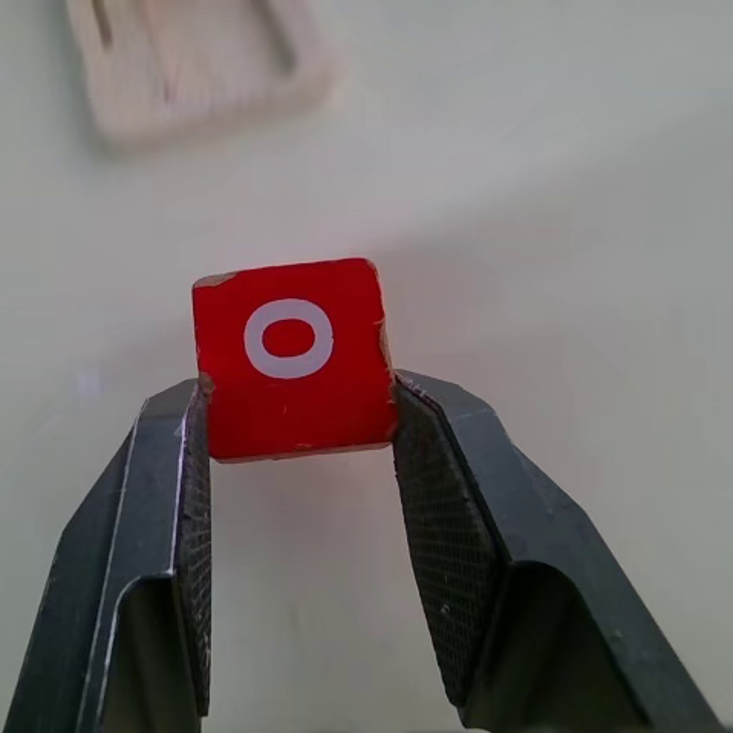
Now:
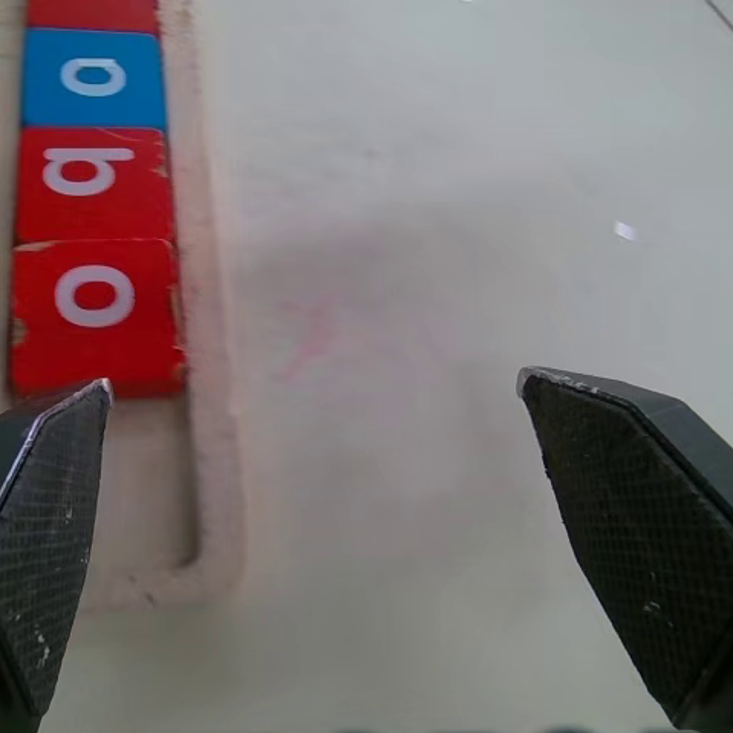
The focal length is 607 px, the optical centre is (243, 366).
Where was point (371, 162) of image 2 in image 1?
out of view
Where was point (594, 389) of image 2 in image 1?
on the gripper
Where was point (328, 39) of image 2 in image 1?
out of view
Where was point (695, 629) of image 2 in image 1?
on the gripper
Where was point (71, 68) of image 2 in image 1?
out of view
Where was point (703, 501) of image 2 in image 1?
on the gripper
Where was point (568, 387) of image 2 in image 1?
on the gripper
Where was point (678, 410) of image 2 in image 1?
on the gripper
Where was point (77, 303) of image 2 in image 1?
moved
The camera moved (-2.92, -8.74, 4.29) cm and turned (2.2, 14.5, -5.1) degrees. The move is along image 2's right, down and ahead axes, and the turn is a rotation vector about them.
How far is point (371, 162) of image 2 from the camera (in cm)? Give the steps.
Same point in image 1: out of view, so can't triangulate
Estimated depth ≈ 15.5 cm
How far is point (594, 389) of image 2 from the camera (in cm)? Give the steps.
Same point in image 1: it moves with the camera, so can't triangulate
Estimated depth ≈ 8.1 cm
